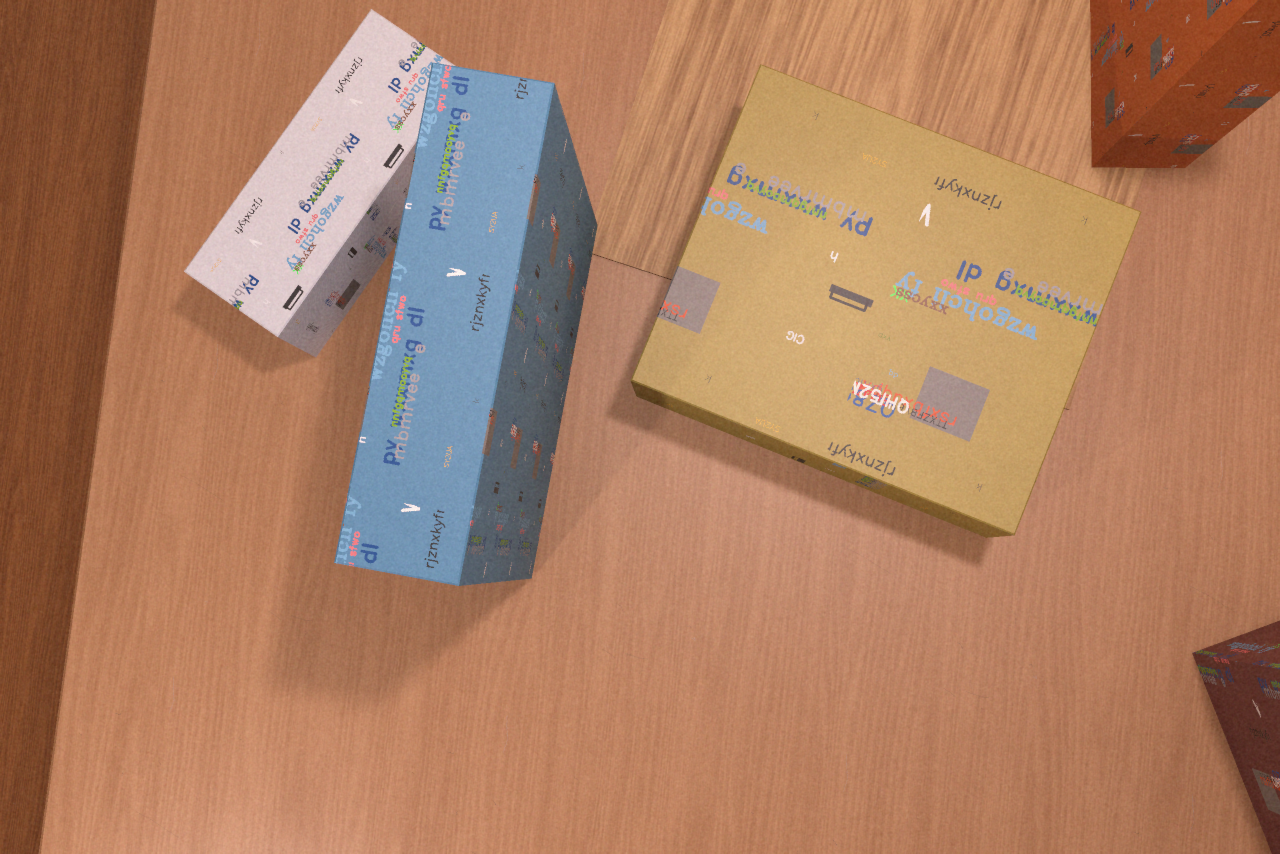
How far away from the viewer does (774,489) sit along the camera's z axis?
3.095 ft

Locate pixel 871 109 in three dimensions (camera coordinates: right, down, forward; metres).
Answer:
(0.123, -0.169, 0.870)

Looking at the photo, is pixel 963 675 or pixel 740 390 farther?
pixel 963 675

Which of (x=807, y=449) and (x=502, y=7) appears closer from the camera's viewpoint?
(x=807, y=449)

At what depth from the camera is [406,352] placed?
664 millimetres

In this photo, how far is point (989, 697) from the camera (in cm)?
92.9

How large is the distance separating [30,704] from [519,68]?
1.144 m

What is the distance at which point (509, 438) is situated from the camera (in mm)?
731

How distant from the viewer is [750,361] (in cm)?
86.1

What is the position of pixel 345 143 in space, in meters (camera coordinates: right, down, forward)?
(-0.158, -0.152, 0.878)

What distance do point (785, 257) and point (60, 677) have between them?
48.43 inches

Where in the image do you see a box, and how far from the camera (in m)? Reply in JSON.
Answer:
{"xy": [884, 304], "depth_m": 0.861}

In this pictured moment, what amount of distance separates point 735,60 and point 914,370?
0.757 feet

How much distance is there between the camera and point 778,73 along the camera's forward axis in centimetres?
87.3

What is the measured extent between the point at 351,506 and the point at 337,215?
0.264 metres

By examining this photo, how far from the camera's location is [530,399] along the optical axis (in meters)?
0.782

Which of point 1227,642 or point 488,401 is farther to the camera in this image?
point 1227,642

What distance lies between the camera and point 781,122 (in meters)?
0.871
